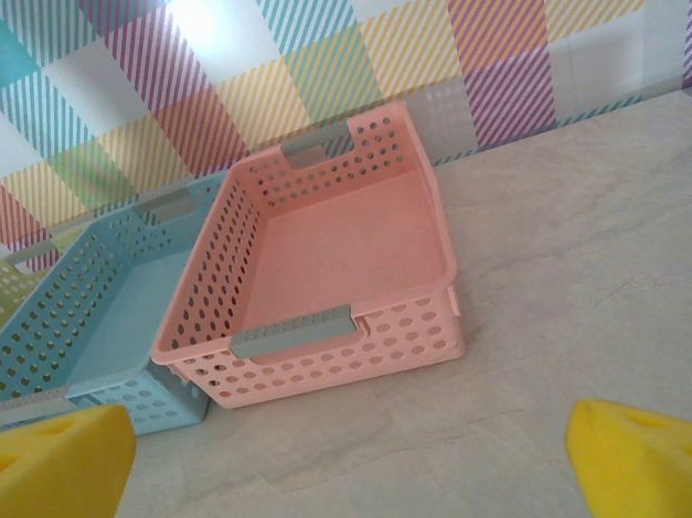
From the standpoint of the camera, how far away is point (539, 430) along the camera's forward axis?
0.245 metres

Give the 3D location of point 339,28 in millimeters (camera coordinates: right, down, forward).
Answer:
(-7, -238, 445)

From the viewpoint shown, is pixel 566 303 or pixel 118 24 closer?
pixel 566 303

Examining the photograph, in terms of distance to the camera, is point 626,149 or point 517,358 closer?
point 517,358

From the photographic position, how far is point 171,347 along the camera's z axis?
304mm

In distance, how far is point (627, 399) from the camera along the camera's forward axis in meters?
0.239

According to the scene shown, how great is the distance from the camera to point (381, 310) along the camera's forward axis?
0.247 m

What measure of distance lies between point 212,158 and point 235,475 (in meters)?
0.385

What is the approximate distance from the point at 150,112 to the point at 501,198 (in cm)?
41.0

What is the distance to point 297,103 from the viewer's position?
49.6 centimetres

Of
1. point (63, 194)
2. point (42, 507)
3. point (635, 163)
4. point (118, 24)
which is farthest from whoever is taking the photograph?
point (63, 194)

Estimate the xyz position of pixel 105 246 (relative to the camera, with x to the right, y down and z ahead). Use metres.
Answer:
(-0.309, -0.016, 0.551)

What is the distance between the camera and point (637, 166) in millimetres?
375

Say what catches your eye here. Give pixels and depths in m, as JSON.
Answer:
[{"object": "pink basket", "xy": [336, 249], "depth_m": 0.444}]

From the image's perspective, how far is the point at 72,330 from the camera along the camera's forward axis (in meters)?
0.468

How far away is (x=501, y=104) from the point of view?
48.6 cm

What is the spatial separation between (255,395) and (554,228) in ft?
0.893

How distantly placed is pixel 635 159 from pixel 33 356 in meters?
0.595
